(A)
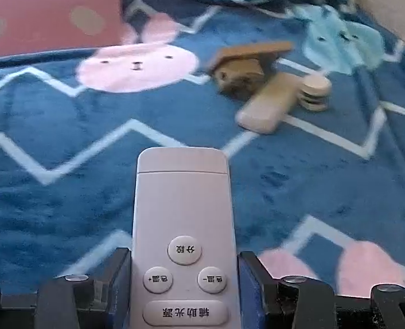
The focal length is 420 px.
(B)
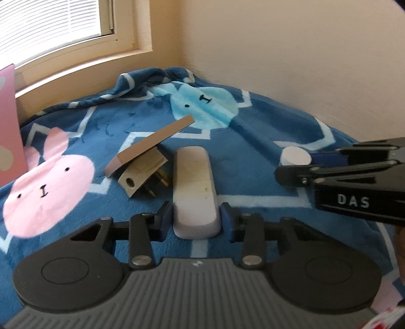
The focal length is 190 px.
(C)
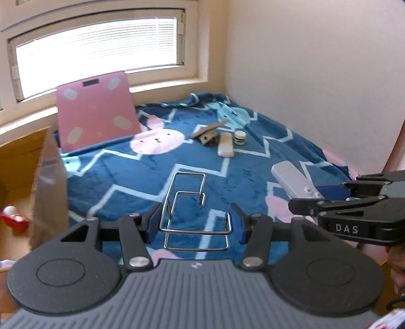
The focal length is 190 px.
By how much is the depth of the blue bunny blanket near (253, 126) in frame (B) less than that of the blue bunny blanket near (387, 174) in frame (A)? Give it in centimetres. 9.9 centimetres.
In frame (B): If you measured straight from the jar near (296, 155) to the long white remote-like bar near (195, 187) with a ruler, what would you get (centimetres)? 10.2 centimetres.
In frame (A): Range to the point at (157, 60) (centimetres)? 55.4 centimetres.
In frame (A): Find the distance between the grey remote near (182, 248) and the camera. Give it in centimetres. 13.7 centimetres.
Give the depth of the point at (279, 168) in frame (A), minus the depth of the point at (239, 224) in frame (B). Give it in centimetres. 28.1 centimetres.
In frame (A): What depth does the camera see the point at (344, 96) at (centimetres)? 47.5 centimetres.
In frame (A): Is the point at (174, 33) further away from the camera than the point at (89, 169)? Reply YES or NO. YES.
